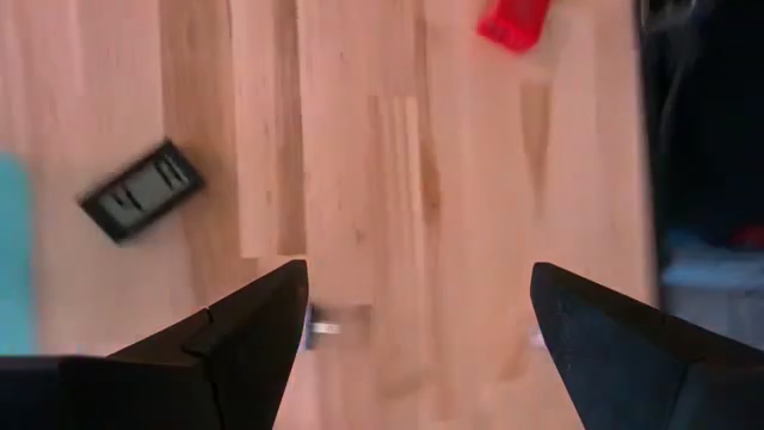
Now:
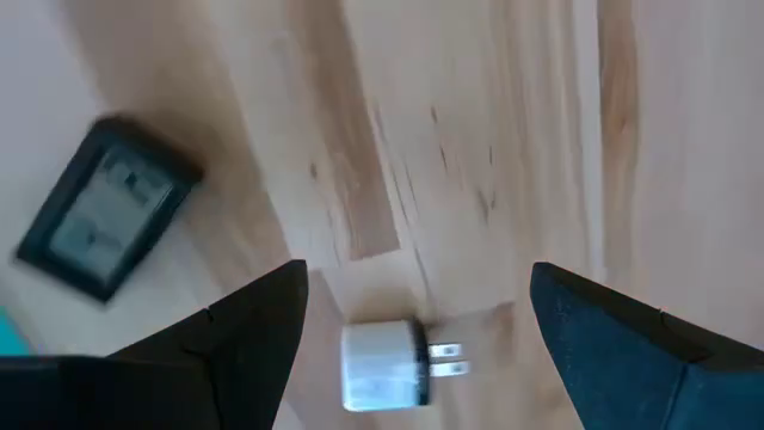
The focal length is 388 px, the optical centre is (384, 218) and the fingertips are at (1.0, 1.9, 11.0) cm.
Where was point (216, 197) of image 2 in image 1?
[207, 199]
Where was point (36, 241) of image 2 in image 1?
[93, 194]
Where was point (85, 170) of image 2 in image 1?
[142, 161]
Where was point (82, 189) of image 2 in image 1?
[136, 171]
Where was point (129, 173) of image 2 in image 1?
[168, 169]
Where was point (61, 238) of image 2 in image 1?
[109, 196]
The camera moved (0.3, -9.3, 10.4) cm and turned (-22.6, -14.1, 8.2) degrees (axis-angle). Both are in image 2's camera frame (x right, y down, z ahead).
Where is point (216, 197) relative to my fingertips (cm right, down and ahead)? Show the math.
Same point in image 1: (207, 199)
Lens distortion: small
Corrected for the turn = (207, 199) rotated by (22.6, 14.1, -8.2) degrees = (291, 62)
Disparity in y = 62 − 197 = -135 px
Pixels from centre = 62 − 218 = -156 px
Depth = (focal length × move down − pixels from centre × move ahead) / disparity = (388 × (-9.3) − (-156) × 10.4) / (-135) = (-3608.4 − (-1622.4)) / (-135) = -1986 / (-135) = 14.7 cm
Right of the camera = (x − centre x) × depth / focal length = (216 − 384) × 14.7 / 388 = -6.4 cm
Down from the camera = (y − centre y) × depth / focal length = (197 − 218) × 14.7 / 388 = -0.8 cm
Offset = (right, down, depth) − fingertips = (-6.4, -0.8, 14.7) − (1.0, 1.9, 11.0) = (-7.4, -2.7, 3.7) cm
Would closing now pinch that exact spot? no
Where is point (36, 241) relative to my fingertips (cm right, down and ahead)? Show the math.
Same point in image 1: (93, 194)
Lens distortion: small
Corrected for the turn = (93, 194) rotated by (22.6, 14.1, -8.2) degrees = (194, 78)
Disparity in y = 78 − 241 = -163 px
Pixels from centre = 78 − 218 = -140 px
Depth = (focal length × move down − pixels from centre × move ahead) / disparity = (388 × (-9.3) − (-140) × 10.4) / (-163) = (-3608.4 − (-1456)) / (-163) = -2152.4 / (-163) = 13.2 cm
Right of the camera ≈ -12.0 cm
Down from the camera ≈ 0.8 cm
Offset = (right, down, depth) − fingertips = (-12.0, 0.8, 13.2) − (1.0, 1.9, 11.0) = (-13.0, -1.1, 2.2) cm
Would closing now pinch that exact spot? no
